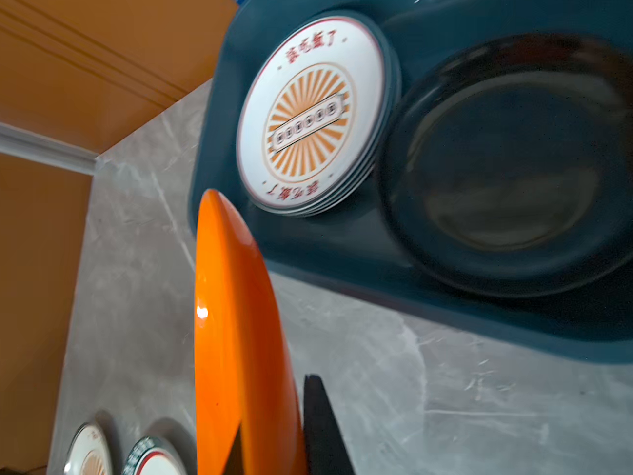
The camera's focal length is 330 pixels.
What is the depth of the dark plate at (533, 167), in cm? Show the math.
Physical size ≈ 14.6 cm
Edge pixels: (493, 41), (570, 288)
Apparent size = √((570 − 493)² + (288 − 41)²) = 259 px
Depth = focal length × physical size ÷ apparent size = 330 × 14.6 ÷ 259 = 18.6 cm
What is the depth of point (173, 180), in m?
0.52
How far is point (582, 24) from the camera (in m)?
0.21
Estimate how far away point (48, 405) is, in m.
0.69
